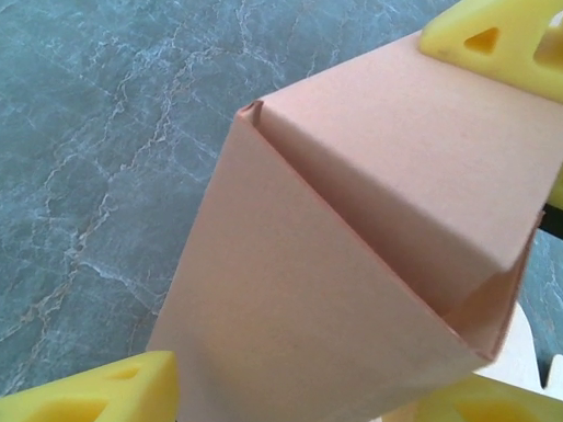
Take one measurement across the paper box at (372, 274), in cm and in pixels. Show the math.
Physical size ~ 4.7 cm
Edges: (201, 209), (506, 325)
Apparent size = sqrt((506 - 201)**2 + (325 - 209)**2) = 326 px
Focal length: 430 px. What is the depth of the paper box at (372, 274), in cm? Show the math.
Depth = focal length * physical size / apparent size = 430 * 4.7 / 326 = 6.2 cm
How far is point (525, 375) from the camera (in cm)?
21.9
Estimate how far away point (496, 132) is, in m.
0.064
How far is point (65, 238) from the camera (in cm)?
13.7
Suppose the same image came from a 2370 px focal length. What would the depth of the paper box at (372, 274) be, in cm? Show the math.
Depth = focal length * physical size / apparent size = 2370 * 4.7 / 326 = 34.2 cm
